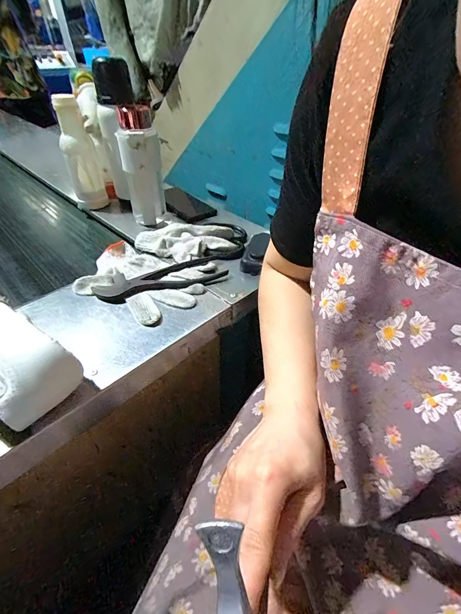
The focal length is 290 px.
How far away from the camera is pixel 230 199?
72.9cm

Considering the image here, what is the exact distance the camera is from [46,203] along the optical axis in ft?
2.468

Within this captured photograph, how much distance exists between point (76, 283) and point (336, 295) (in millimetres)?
379

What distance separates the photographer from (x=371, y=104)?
17.8cm

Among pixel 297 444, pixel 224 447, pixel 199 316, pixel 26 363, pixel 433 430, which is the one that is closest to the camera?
pixel 433 430

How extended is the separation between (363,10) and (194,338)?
335 mm

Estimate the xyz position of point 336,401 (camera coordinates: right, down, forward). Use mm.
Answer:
(77, 68, 212)

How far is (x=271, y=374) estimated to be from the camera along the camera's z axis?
0.991 ft

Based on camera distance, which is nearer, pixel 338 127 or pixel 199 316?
pixel 338 127

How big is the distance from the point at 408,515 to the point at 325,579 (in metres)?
0.088

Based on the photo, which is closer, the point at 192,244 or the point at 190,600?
the point at 190,600

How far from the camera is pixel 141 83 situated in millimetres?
972

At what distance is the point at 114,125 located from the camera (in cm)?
53.8

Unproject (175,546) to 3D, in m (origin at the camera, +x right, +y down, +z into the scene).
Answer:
(-0.052, 0.229, 0.280)

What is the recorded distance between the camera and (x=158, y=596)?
0.818 feet

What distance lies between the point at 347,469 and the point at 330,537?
102 mm

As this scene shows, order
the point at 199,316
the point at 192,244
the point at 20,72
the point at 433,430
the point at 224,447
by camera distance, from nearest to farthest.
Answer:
the point at 433,430, the point at 224,447, the point at 199,316, the point at 192,244, the point at 20,72

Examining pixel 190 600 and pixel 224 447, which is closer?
pixel 190 600

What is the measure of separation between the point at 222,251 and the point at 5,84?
7.518 ft

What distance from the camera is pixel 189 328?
0.386 meters

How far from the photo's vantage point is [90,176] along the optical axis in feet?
2.057

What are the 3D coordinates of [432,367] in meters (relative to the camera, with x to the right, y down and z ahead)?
(0.128, 0.039, 0.187)

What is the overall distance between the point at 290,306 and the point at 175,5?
0.941 meters
